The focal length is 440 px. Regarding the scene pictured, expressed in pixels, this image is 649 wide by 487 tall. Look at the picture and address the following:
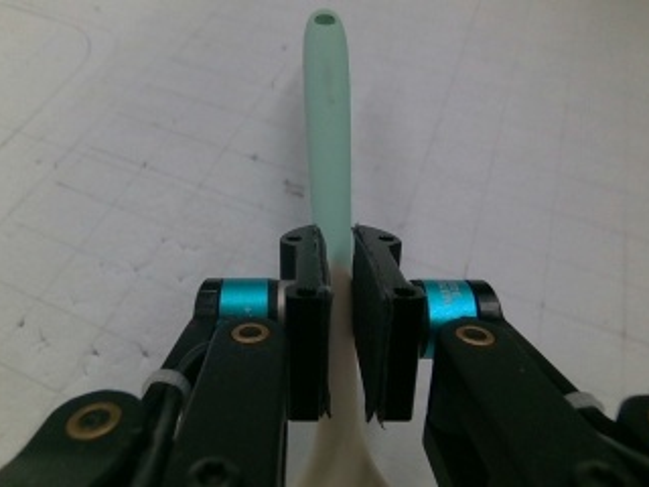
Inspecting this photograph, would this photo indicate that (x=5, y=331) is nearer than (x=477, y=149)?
Yes

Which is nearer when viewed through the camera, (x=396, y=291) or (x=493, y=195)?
(x=396, y=291)

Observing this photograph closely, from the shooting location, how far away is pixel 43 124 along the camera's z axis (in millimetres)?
167

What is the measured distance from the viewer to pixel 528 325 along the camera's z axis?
136mm

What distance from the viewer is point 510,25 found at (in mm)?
222

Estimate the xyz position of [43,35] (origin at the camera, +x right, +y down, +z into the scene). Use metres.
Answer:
(-0.132, -0.098, 0.197)

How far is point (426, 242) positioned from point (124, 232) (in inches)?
4.00

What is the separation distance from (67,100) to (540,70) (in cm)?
20.7

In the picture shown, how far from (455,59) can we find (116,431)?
205 millimetres

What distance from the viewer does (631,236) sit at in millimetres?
157

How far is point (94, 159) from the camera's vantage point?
0.159 meters

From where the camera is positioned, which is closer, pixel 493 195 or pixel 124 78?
pixel 493 195

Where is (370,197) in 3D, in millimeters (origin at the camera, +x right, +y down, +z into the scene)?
(16, -16, 158)

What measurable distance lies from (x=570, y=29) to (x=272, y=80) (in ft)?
0.494

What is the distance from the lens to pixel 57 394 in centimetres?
11.5

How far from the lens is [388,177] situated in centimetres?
16.4

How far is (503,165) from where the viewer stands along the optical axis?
17.1 centimetres

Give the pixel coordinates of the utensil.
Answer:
[329, 122]
